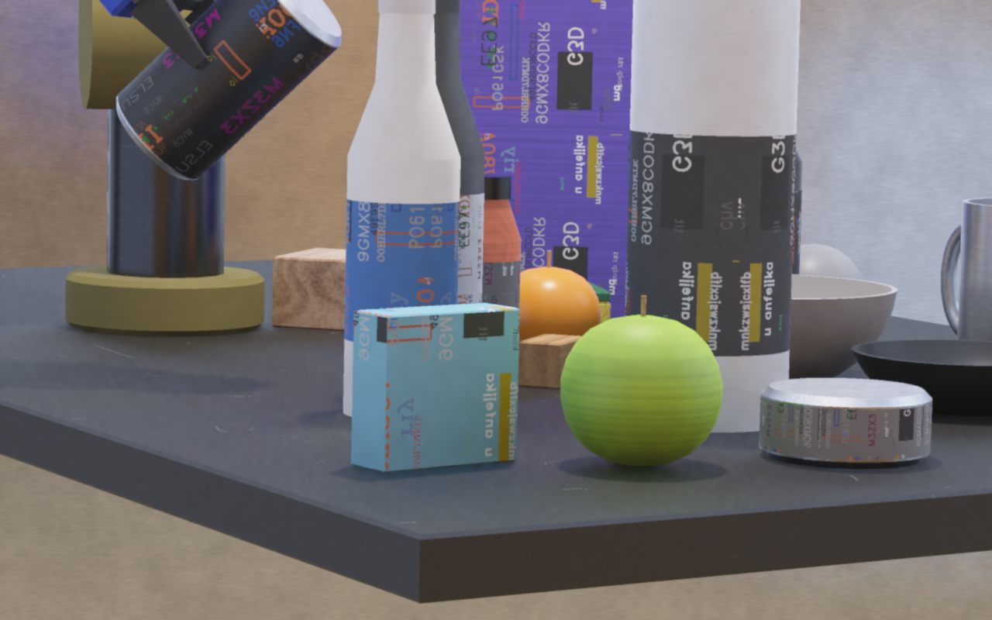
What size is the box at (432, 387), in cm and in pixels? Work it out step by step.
Physical size ≈ 8.4 cm
Opposite edges: (353, 386), (517, 389)
Size in the image = √((517 - 353)² + (389 - 386)²) = 164 px
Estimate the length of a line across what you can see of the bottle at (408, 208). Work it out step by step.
Physical size ≈ 5.9 cm
Opposite edges: (346, 207), (458, 209)
Size in the image = √((458 - 346)² + (209 - 207)²) = 112 px
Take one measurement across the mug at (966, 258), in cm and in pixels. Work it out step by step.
Physical size ≈ 8.2 cm
Opposite edges: (966, 199), (966, 339)
Size in the image = 339 - 199 = 140 px
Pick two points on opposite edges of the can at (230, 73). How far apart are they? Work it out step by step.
Physical size ≈ 6.2 cm
Opposite edges: (191, 32), (268, 113)
Size in the image = √((268 - 191)² + (113 - 32)²) = 112 px
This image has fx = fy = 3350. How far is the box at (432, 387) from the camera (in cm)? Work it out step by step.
Depth = focal length × physical size / size in the image = 3350 × 8.4 / 164 = 171.6 cm
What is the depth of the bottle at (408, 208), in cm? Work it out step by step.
Depth = focal length × physical size / size in the image = 3350 × 5.9 / 112 = 176.5 cm
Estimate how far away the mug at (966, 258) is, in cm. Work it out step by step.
Depth = focal length × physical size / size in the image = 3350 × 8.2 / 140 = 196.2 cm
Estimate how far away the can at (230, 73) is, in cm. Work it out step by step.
Depth = focal length × physical size / size in the image = 3350 × 6.2 / 112 = 185.4 cm
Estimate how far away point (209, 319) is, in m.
2.133
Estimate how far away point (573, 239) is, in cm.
219.1
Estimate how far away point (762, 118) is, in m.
1.741
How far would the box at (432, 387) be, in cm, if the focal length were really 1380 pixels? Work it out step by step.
Depth = focal length × physical size / size in the image = 1380 × 8.4 / 164 = 70.7 cm
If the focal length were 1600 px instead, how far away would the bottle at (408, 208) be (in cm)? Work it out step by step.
Depth = focal length × physical size / size in the image = 1600 × 5.9 / 112 = 84.3 cm
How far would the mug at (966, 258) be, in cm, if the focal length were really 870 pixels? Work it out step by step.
Depth = focal length × physical size / size in the image = 870 × 8.2 / 140 = 51.0 cm
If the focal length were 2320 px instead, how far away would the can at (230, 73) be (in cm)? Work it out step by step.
Depth = focal length × physical size / size in the image = 2320 × 6.2 / 112 = 128.4 cm
